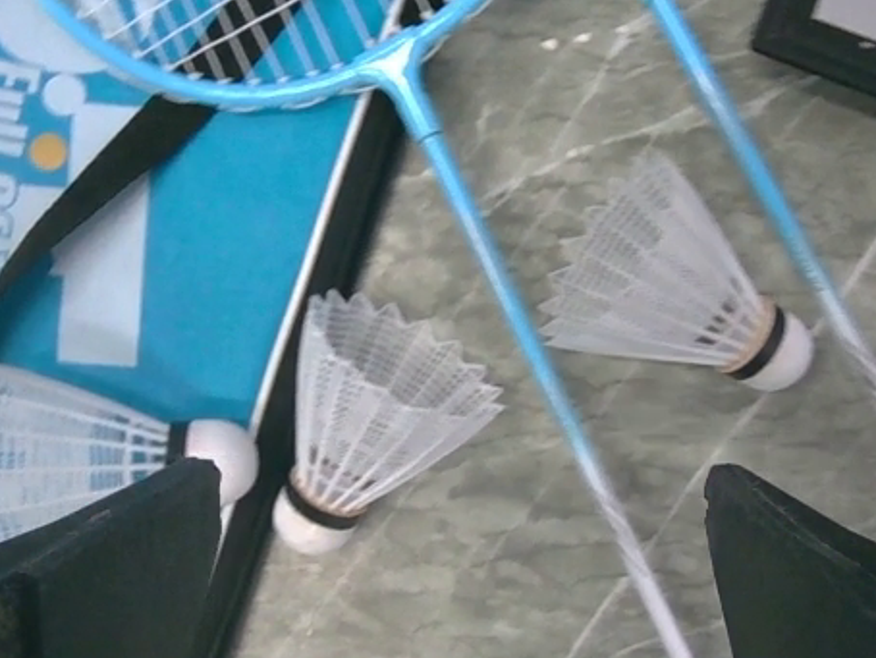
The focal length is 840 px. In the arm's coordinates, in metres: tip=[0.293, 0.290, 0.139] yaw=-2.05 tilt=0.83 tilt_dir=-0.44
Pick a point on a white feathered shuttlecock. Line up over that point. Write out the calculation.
White feathered shuttlecock: pixel (51, 446)
Where the gripper would land: (486, 426)
Gap right in the picture ≈ -0.119 m
Gap up in the picture ≈ -0.005 m
Picture right, in the arm's axes = (cos(yaw), sin(yaw)) = (cos(-2.05), sin(-2.05)) = (-0.461, -0.887)
Picture up, in the arm's axes = (-sin(yaw), cos(yaw)) = (0.887, -0.461)
Move = gap right · picture right + gap up · picture up = -0.119 · (-0.461, -0.887) + (-0.005) · (0.887, -0.461) = (0.050, 0.108) m
New position = tip + move = (0.293, 0.290) + (0.050, 0.108) = (0.343, 0.398) m
Distance to move = √(0.050² + 0.108²) = 0.119 m
Lined up before the move (within 0.02 m)? 0.119 ≥ 0.02, so no
